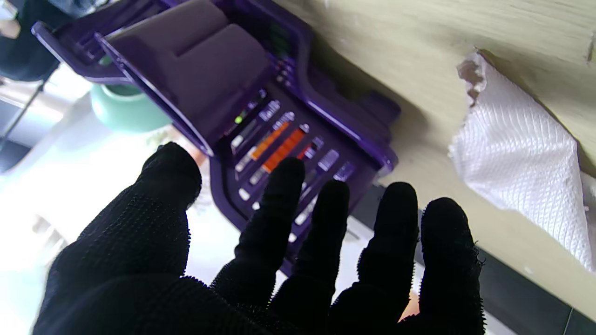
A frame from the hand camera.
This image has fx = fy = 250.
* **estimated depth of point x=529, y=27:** 0.133 m
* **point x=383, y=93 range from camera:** 0.275 m
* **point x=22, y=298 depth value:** 0.805 m
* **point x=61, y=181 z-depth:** 0.886 m
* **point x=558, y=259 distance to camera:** 0.313 m
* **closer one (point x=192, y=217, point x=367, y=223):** Point x=367, y=223
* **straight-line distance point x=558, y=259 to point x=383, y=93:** 0.308 m
